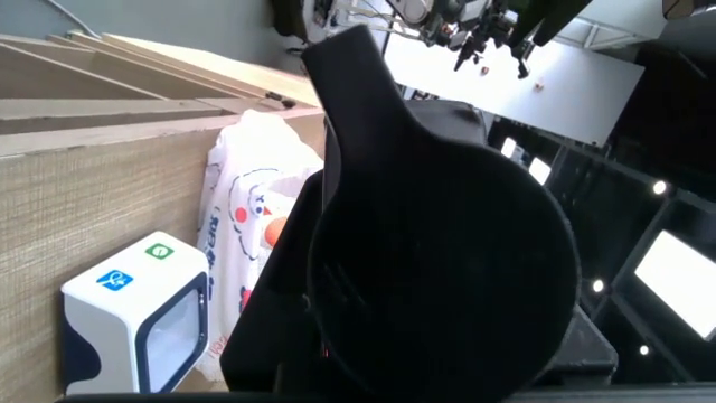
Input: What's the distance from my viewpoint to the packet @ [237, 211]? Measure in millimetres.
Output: Approximately 349 millimetres
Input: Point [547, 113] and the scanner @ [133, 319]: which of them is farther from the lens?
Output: Point [547, 113]
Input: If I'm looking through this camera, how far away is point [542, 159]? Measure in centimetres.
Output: Approximately 464.8 centimetres
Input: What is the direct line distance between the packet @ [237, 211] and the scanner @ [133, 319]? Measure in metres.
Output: Approximately 0.134 metres
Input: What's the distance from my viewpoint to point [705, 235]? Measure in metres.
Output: Approximately 2.702 metres
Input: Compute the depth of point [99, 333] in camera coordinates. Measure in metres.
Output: Approximately 0.242 metres
